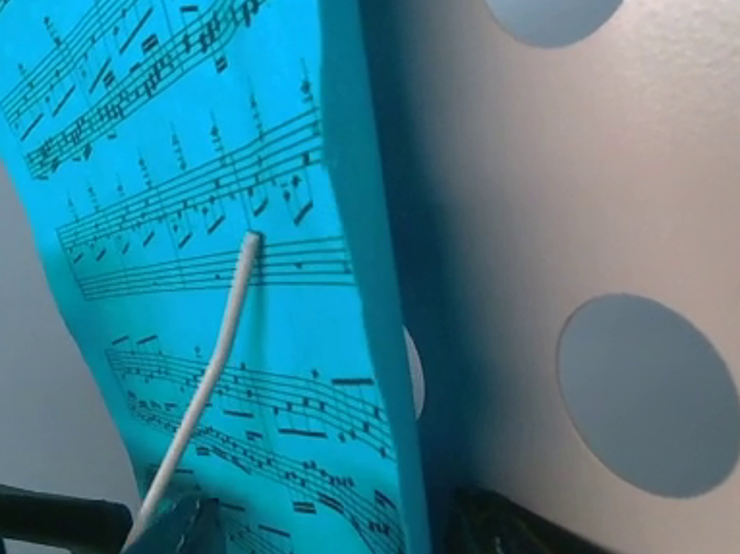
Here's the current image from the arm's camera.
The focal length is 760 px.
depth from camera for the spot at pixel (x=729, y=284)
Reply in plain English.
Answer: In this image, the depth of the spot at pixel (x=729, y=284) is roughly 2.6 inches.
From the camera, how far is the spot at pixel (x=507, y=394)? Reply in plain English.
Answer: The distance from the camera to the spot at pixel (x=507, y=394) is 3.6 inches.
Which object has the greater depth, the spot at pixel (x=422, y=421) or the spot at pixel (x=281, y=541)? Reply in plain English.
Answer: In terms of distance to the camera, between the spot at pixel (x=422, y=421) and the spot at pixel (x=281, y=541) the larger belongs to the spot at pixel (x=281, y=541).
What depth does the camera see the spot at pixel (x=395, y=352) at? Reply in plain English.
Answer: The spot at pixel (x=395, y=352) appears at a camera distance of 3.8 inches.
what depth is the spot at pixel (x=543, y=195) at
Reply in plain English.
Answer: Relative to the camera, the spot at pixel (x=543, y=195) sits at a depth of 3.1 inches.
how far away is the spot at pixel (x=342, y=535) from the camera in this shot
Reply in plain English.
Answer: Seen from the camera, the spot at pixel (x=342, y=535) lies at a depth of 5.0 inches.
